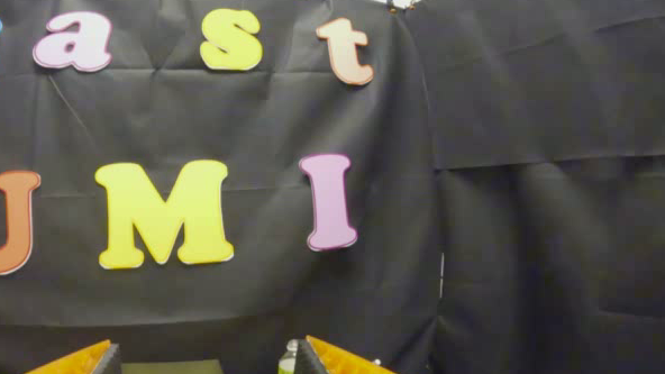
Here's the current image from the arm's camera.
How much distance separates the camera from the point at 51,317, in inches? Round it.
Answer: 24 in
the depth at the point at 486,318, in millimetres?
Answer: 1010 mm
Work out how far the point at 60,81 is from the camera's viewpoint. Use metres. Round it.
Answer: 0.69 m
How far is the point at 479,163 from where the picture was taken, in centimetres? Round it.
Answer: 108 cm
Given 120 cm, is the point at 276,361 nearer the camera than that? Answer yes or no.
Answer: yes
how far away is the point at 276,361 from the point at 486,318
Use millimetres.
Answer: 674 mm
